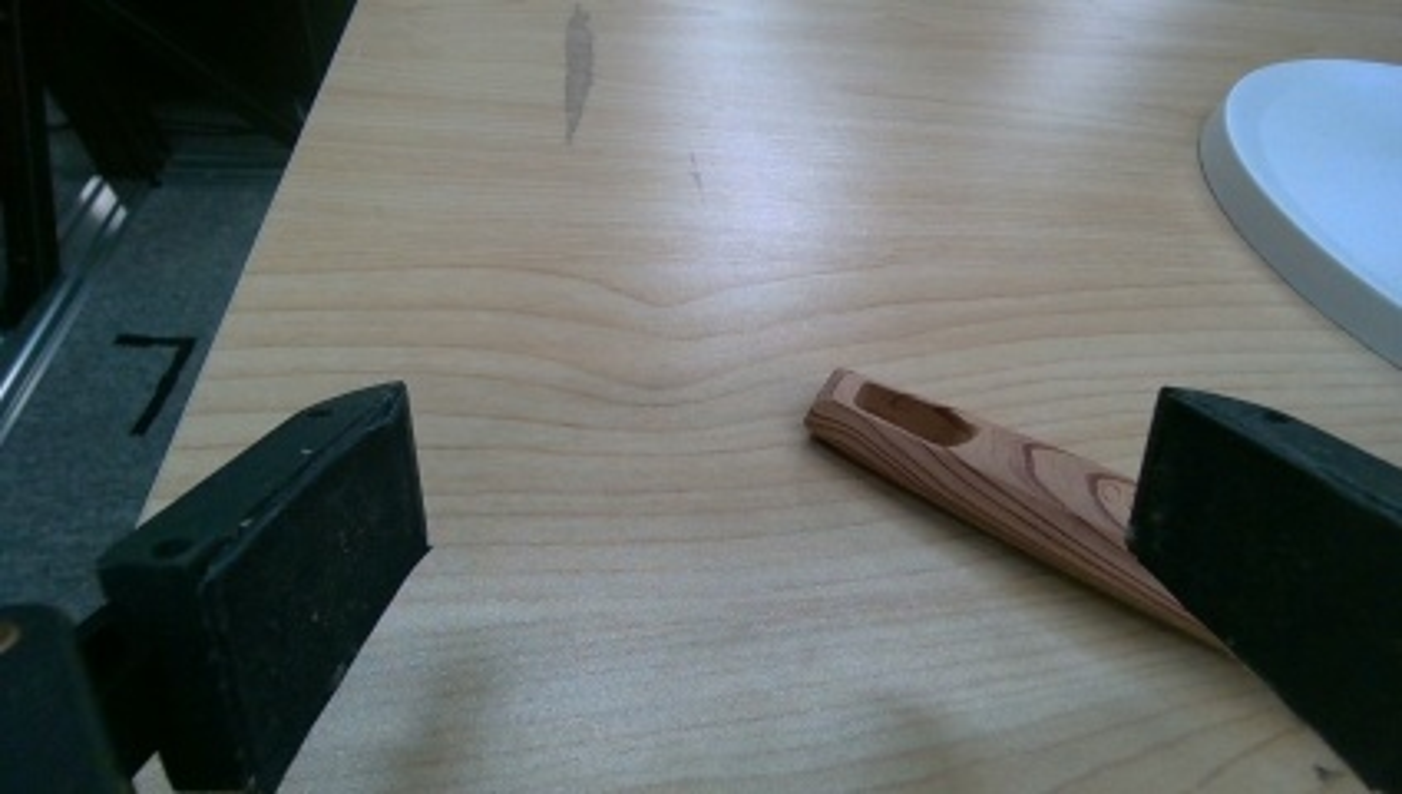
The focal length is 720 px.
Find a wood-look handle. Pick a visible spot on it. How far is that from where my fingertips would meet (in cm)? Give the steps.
Where the fingertips would meet: pixel (765, 410), depth ≈ 11.2 cm
Wood-look handle: pixel (1030, 491), depth ≈ 12.7 cm
Ahead = object depth - fingertip depth = 12.7 - 11.2 = 1.5 cm
Right of the fingertips ≈ 4.8 cm
Down from the fingertips ≈ 1.5 cm
Total distance = √(ahead² + right² + down²) = √(1.5² + 4.8² + 1.5²) = 5.2 cm
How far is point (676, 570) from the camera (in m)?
0.124
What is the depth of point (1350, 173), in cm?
22.6
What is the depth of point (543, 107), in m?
0.214
